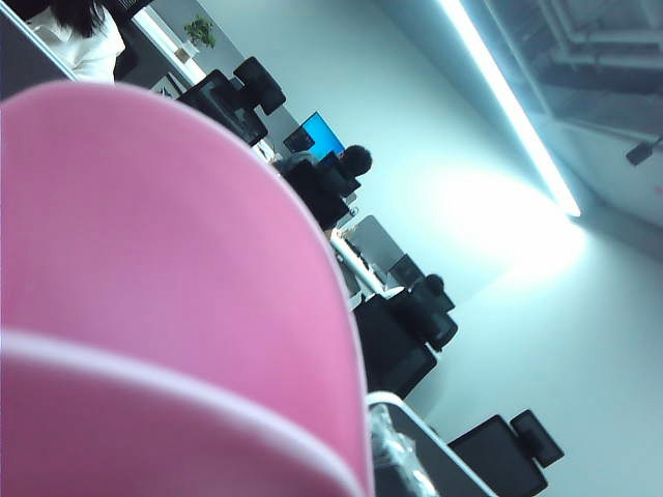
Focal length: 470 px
* **farther target (the point at <306, 194>, the point at <411, 130>):** the point at <411, 130>
* **camera range to the point at <447, 133>:** 4.43 m
* **measured depth of the point at <537, 78>:** 4.13 m
